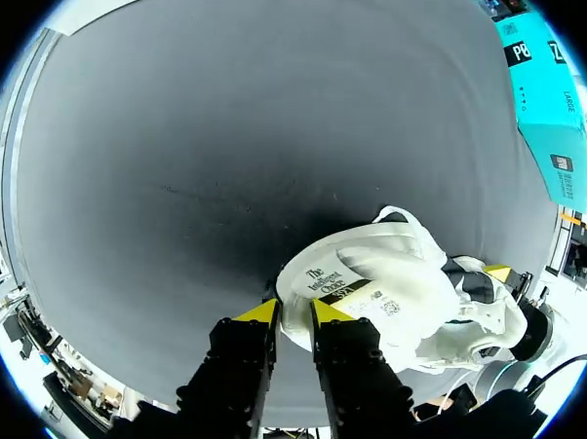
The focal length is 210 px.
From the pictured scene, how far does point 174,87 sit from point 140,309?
0.735 ft

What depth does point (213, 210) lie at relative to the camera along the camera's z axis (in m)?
0.15

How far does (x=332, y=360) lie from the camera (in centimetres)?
6.3

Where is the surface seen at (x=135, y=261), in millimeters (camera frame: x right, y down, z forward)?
(-154, 40, 153)

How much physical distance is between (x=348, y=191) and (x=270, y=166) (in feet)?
0.20

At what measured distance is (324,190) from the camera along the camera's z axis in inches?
5.97

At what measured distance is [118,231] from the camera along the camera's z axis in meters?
0.14

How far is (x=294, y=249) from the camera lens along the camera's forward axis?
161 mm

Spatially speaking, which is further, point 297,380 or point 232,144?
point 297,380

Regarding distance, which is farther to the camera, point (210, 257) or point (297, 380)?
point (297, 380)

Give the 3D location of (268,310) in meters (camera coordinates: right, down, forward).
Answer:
(-0.013, 0.048, 0.101)

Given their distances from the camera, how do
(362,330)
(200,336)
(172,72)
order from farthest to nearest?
(200,336)
(172,72)
(362,330)

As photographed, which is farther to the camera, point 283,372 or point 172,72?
point 283,372

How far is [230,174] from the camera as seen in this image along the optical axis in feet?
0.47

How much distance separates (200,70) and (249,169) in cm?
9.7

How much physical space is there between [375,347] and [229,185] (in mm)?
136

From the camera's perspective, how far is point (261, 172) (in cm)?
14.5

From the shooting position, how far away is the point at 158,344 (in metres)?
0.18

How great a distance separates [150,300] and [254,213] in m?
0.15

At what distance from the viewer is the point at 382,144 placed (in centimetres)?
14.6

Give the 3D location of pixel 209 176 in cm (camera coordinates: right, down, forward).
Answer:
(-6.3, -3.2, 14.2)

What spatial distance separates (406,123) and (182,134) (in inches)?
7.14

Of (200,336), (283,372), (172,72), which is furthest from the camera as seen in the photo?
(283,372)
